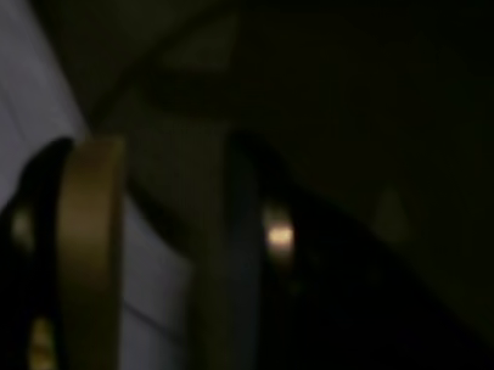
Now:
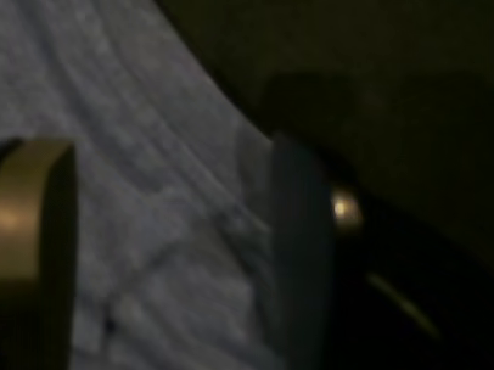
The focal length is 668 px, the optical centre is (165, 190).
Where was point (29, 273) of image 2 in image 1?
on the gripper
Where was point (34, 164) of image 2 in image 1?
on the gripper
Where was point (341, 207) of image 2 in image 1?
on the gripper
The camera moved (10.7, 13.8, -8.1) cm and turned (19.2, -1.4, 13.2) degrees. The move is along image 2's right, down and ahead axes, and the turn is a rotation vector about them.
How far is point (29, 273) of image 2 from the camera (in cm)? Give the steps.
Same point in image 1: it moves with the camera, so can't triangulate
Depth by eye ≈ 7.9 cm
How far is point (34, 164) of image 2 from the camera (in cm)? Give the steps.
Same point in image 1: it moves with the camera, so can't triangulate
Depth by eye ≈ 8.5 cm
